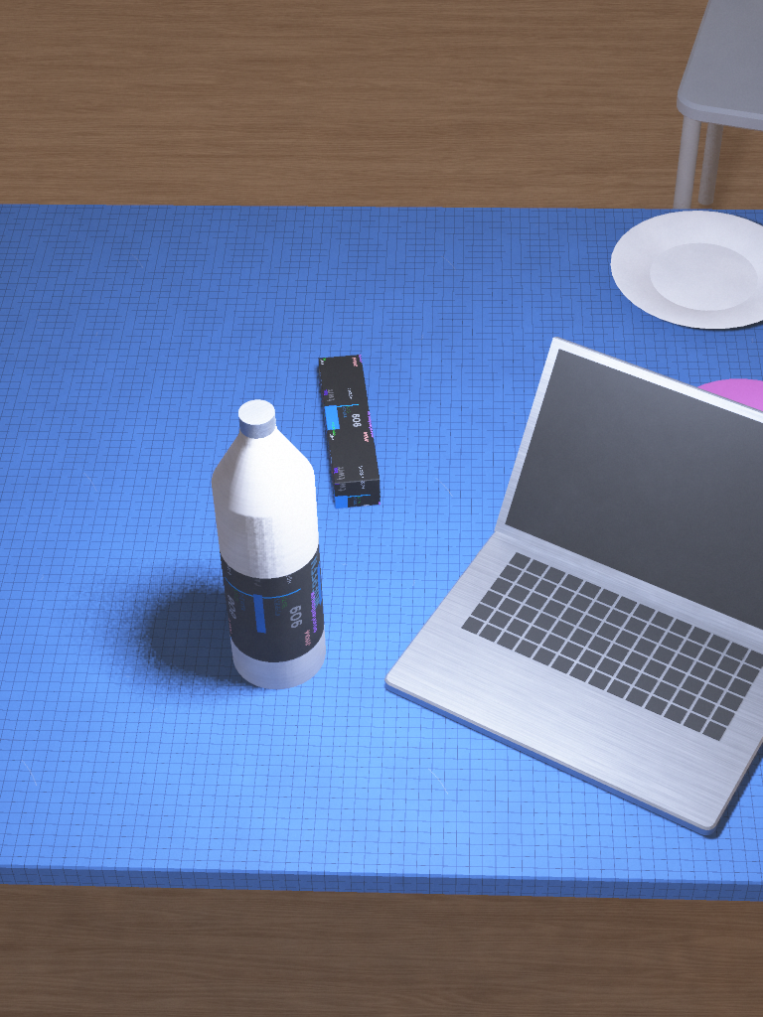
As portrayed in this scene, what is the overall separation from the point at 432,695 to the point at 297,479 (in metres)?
0.266

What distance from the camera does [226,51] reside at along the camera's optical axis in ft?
12.138

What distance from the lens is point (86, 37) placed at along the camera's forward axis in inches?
147.49

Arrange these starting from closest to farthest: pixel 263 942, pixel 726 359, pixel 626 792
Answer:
pixel 626 792
pixel 726 359
pixel 263 942

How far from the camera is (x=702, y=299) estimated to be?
205.3 cm

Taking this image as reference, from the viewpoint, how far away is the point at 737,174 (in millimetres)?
3374

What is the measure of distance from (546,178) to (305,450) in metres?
1.623

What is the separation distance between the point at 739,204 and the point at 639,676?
1.837 meters

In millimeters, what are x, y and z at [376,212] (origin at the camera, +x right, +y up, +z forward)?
(-7, 357, 2184)

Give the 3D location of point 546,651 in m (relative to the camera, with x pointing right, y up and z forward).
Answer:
(0.154, -0.133, 1.691)

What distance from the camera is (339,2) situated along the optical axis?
382.1 centimetres

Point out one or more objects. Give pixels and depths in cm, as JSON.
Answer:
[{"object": "laptop", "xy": [622, 614], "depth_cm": 172.1}, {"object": "bottle", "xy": [269, 553], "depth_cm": 154.8}]

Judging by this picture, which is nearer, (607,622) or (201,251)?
(607,622)

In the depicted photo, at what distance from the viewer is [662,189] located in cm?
334.7

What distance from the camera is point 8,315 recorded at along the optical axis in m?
2.063

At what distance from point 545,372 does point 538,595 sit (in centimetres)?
21.5

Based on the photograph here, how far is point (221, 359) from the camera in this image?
200.4cm

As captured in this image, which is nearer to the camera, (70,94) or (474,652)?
(474,652)
